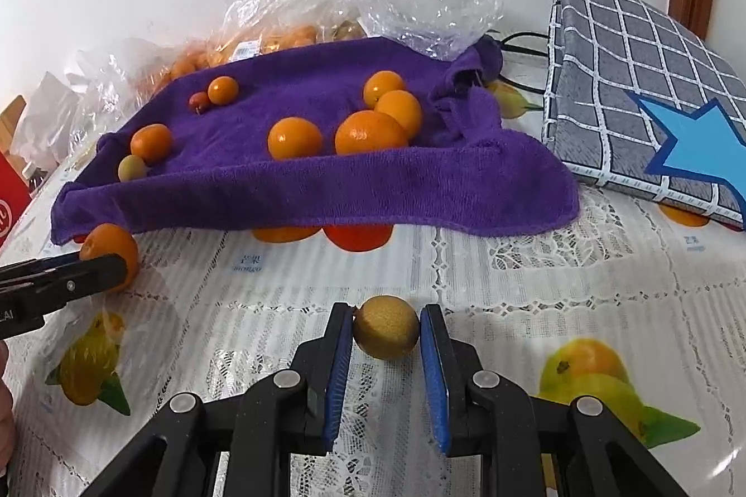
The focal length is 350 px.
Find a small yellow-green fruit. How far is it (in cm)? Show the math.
Position in the image: (386, 324)
Edge pixels: (386, 295), (386, 360)
Apparent span = 360 - 295 = 65 px
Actual span ~ 2.3 cm
Distance = focal length * actual span / apparent span = 350 * 2.3 / 65 = 12.4 cm
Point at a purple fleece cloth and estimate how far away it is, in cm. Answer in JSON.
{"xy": [470, 175], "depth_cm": 15.0}
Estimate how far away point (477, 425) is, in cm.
6.7
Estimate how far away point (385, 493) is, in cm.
9.0
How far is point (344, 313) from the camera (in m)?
0.113
